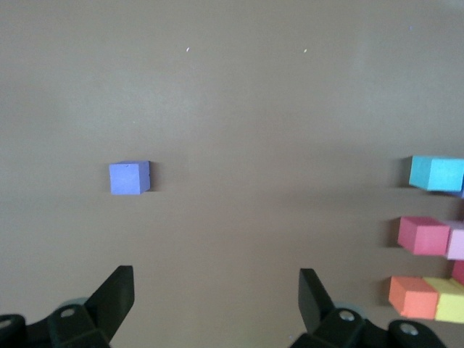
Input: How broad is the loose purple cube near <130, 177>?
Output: around 7.8cm
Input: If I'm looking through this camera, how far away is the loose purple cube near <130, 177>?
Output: around 54.0cm
